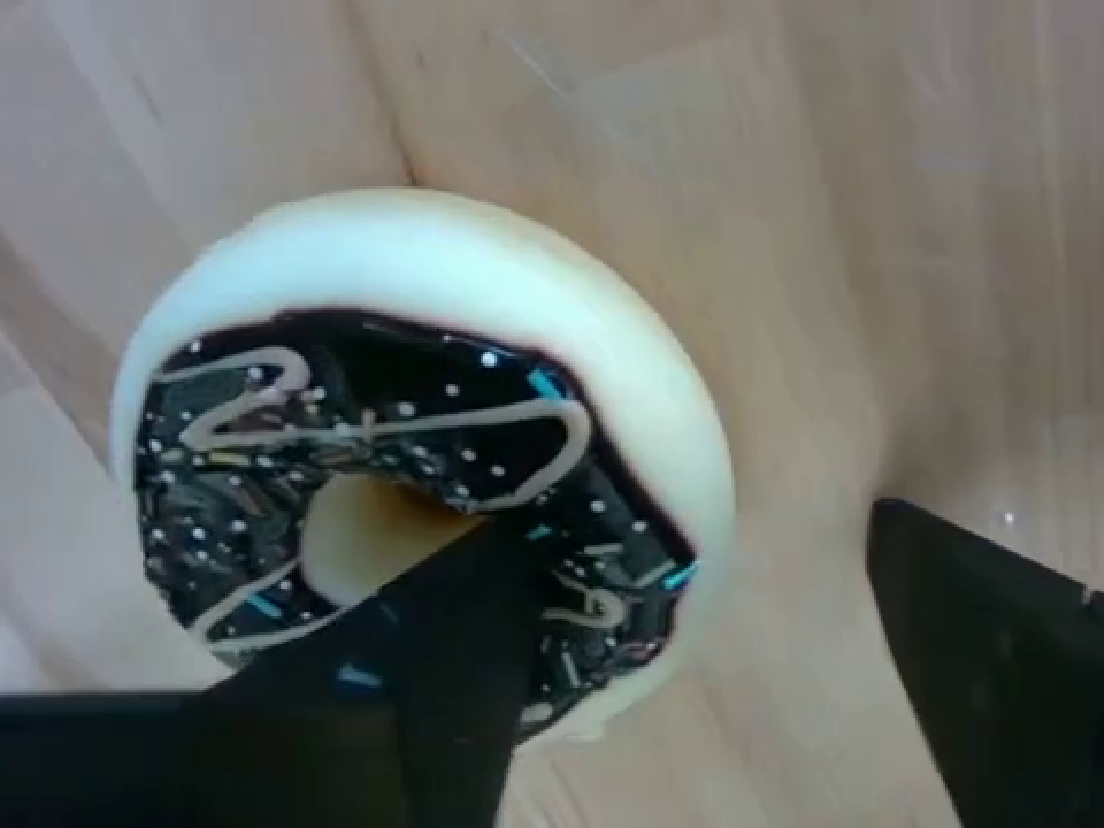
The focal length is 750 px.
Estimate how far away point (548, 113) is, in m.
0.084
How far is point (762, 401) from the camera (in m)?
0.097
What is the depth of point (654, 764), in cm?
13.7
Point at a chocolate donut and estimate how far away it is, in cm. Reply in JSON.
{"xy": [405, 376], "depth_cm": 7.9}
